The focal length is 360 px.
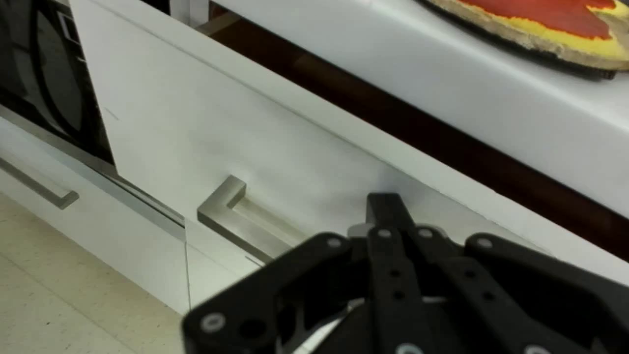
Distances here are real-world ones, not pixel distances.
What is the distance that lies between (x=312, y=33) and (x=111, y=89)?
0.412 feet

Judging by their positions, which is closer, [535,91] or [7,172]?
[535,91]

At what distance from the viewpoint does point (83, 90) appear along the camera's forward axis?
0.483m

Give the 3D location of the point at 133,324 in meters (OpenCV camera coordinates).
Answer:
(-0.459, 0.365, 0.903)

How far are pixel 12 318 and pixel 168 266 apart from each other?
1.658 ft

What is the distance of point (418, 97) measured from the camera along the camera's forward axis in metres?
0.200

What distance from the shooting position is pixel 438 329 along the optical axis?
0.282 feet

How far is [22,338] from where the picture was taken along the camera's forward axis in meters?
0.830

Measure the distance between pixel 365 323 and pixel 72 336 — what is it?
1.031 m

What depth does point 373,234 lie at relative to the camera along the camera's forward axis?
4.99 inches

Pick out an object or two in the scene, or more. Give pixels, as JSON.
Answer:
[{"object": "slim silver bar handle", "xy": [236, 228]}]

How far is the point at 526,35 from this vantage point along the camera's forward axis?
16.8 cm

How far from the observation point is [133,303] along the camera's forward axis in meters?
0.929

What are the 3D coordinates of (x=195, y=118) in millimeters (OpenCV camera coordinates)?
(-67, -33, 200)

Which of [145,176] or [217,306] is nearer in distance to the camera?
[217,306]

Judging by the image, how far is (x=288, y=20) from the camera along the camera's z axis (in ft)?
0.679

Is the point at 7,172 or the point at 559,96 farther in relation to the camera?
the point at 7,172

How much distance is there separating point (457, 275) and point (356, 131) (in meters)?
0.084
